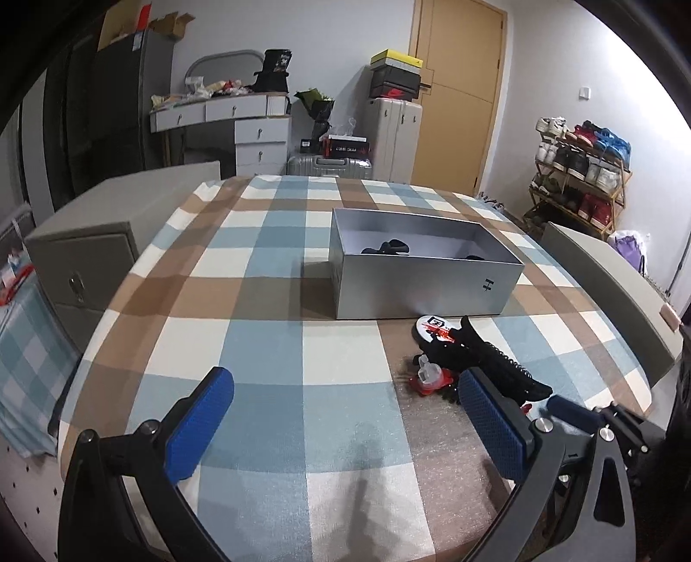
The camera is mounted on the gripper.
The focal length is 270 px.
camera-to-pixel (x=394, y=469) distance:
5.2 inches
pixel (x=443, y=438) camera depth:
5.9 inches
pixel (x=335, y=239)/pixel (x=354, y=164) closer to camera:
Pixel (x=335, y=239)
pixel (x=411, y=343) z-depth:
8.5 inches
